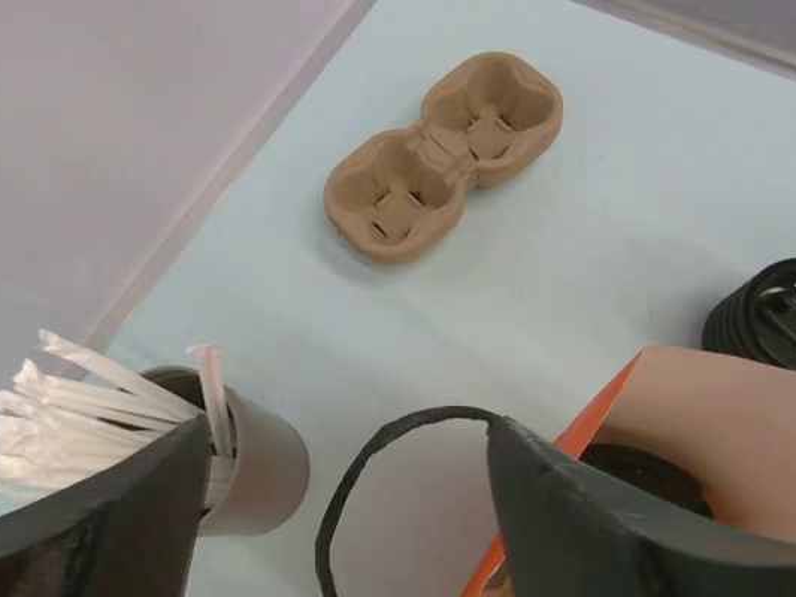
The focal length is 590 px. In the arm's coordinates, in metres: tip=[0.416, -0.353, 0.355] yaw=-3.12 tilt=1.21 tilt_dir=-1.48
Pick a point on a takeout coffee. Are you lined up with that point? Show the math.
Takeout coffee: pixel (648, 473)
Spot straight below the gripper: (433, 516)
Gap right in the picture ≈ 0.140 m
Gap up in the picture ≈ 0.017 m
Picture right, in the arm's axes = (cos(yaw), sin(yaw)) = (cos(-3.12), sin(-3.12)) = (-1.000, -0.022)
Picture up, in the arm's axes = (-sin(yaw), cos(yaw)) = (0.022, -1.000)
Move = gap right × picture right + gap up × picture up = 0.140 × (-1.000, -0.022) + 0.017 × (0.022, -1.000) = (-0.140, -0.020) m
Goal = tip + move = (0.416, -0.353) + (-0.140, -0.020) = (0.276, -0.373) m
Length of the move = √((-0.140)² + (-0.020)²) = 0.141 m
Lined up (within 0.02 m)? 0.141 ≥ 0.02, so no
